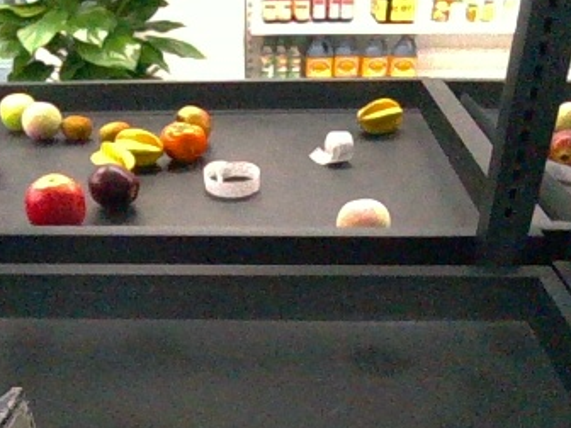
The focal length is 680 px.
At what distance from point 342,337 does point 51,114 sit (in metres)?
0.920

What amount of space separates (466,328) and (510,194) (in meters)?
0.172

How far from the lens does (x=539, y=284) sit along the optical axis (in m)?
0.837

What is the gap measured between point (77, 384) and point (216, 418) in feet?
0.556

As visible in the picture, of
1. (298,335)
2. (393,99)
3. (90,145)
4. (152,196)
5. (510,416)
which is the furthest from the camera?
(393,99)

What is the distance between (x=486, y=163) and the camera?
1.150 meters

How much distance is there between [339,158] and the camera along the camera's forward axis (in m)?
1.297

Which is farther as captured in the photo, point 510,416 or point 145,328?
point 145,328

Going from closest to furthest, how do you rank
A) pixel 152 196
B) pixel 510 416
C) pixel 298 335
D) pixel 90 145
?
pixel 510 416
pixel 298 335
pixel 152 196
pixel 90 145

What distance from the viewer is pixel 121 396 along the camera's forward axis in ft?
2.395

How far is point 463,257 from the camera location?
929 millimetres

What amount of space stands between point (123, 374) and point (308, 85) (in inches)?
38.46

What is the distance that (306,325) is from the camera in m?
0.848

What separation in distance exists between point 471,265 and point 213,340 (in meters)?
0.372

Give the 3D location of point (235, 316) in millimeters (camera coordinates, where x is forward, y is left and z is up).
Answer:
(857, 65, -132)

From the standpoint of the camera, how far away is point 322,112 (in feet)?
5.080

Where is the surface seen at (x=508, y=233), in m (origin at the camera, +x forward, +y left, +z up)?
(0.864, -0.278, -0.025)

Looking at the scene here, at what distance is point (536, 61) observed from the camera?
0.762 metres

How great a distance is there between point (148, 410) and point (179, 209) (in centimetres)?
46.7

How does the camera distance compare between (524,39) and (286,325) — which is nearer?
(524,39)

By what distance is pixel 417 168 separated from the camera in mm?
1269

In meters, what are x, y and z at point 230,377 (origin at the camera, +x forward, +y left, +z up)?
(0.763, 0.064, -0.188)

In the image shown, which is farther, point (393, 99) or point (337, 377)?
point (393, 99)
